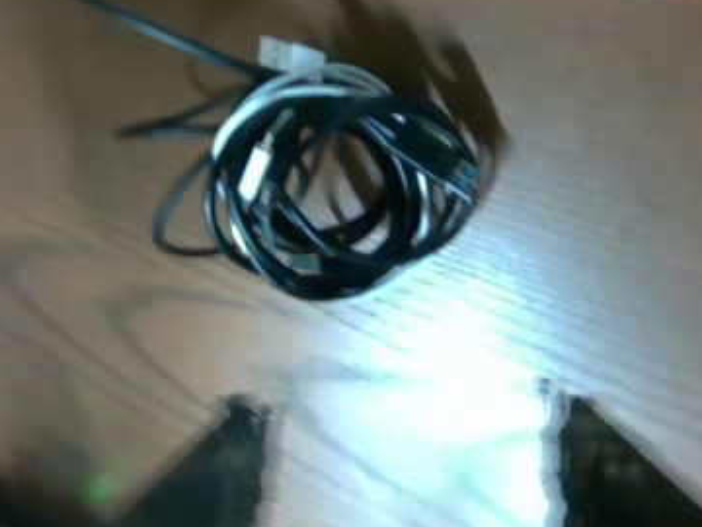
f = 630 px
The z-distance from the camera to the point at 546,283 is 27.1 centimeters.
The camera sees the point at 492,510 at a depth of 31.2 centimeters.
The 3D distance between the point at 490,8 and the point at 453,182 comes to 7.5 centimeters.
